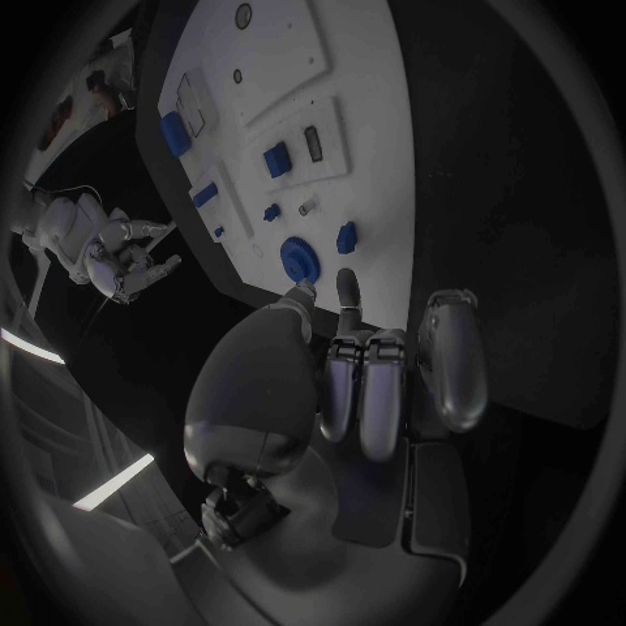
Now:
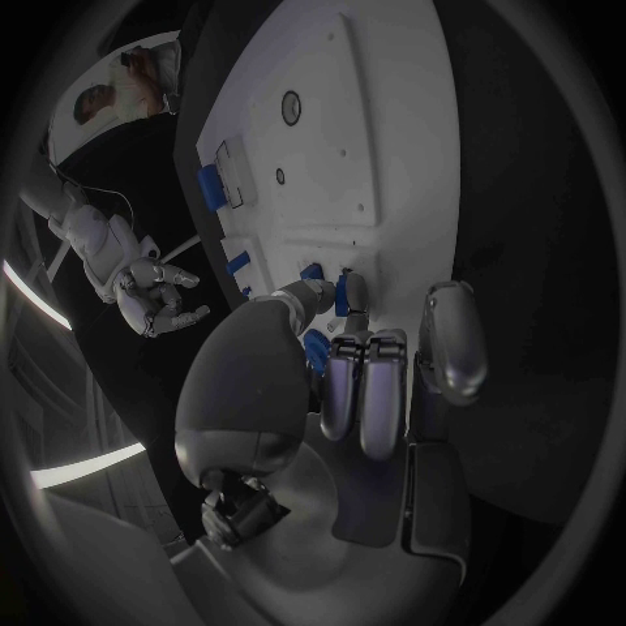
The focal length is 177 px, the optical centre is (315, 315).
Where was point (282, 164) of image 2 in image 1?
[238, 65]
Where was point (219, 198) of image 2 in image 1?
[182, 143]
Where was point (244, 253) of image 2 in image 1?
[211, 185]
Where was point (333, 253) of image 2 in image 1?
[293, 120]
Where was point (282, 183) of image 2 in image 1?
[239, 81]
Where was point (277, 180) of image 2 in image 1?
[234, 81]
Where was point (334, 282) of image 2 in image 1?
[299, 152]
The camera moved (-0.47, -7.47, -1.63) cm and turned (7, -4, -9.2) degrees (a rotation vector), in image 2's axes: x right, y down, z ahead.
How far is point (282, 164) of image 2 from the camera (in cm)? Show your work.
Match in image 1: (238, 65)
Lens distortion: too large to triangulate
Depth ≈ 13.3 cm
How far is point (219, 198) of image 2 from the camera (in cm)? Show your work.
Match in image 1: (182, 143)
Lens distortion: too large to triangulate
Depth ≈ 23.4 cm
